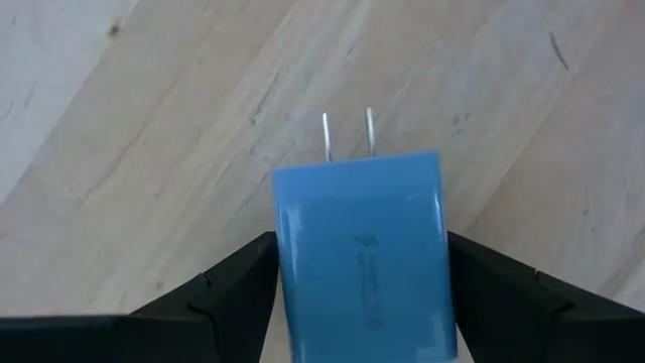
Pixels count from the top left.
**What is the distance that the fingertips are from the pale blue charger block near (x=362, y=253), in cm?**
2.5

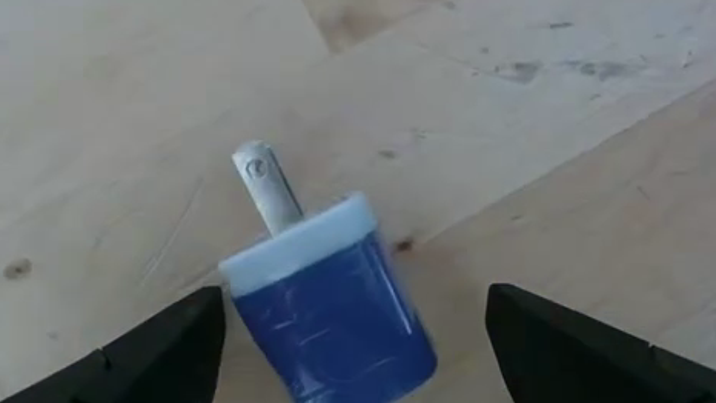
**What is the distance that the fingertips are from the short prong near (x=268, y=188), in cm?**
3.1

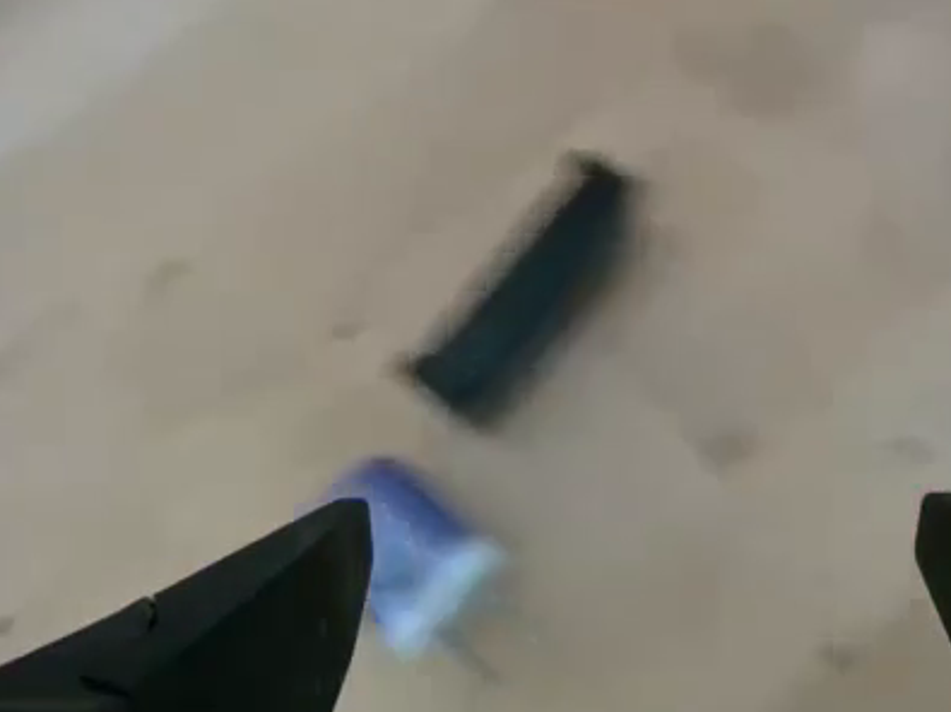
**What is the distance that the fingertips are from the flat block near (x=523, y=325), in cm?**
6.5

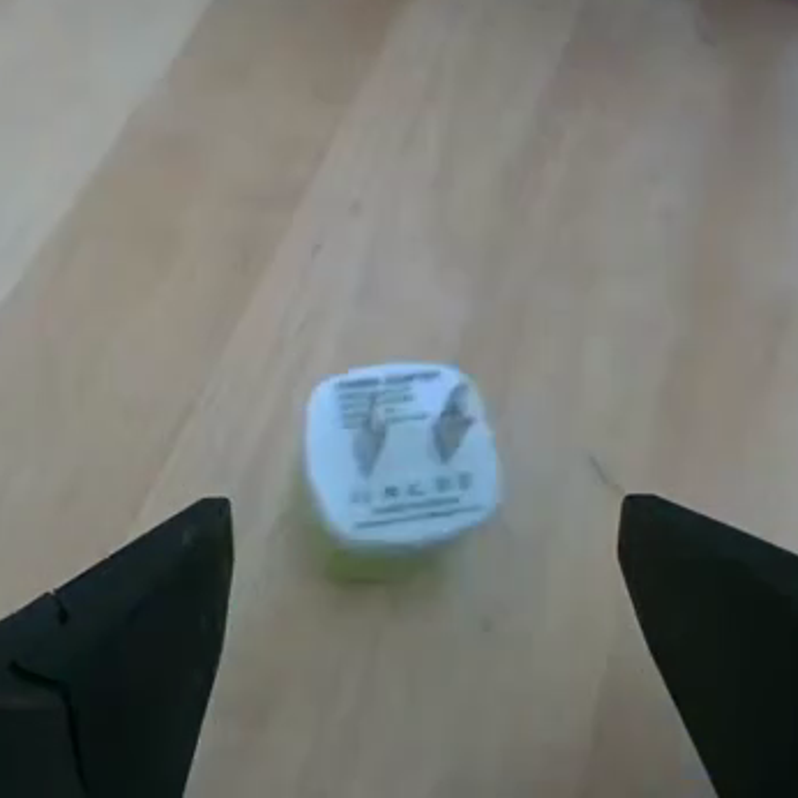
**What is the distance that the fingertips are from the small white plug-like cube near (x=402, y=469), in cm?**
1.4

